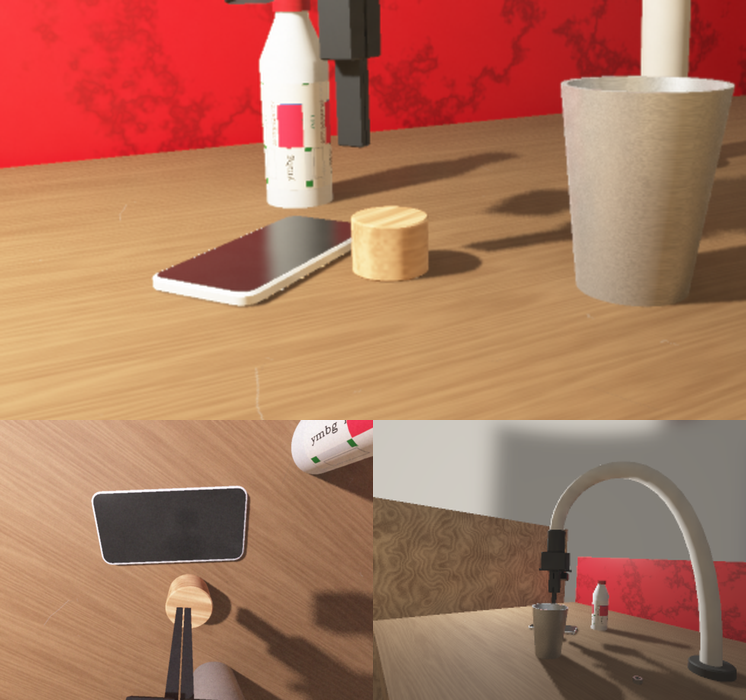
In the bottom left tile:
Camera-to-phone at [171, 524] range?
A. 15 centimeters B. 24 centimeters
A.

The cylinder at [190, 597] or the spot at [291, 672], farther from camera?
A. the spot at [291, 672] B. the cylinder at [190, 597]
A.

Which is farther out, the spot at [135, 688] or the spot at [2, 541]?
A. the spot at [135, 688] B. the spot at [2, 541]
A.

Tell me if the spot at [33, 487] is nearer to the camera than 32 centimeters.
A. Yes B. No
A.

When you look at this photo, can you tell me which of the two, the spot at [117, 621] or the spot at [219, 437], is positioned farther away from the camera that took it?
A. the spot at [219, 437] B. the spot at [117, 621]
B.

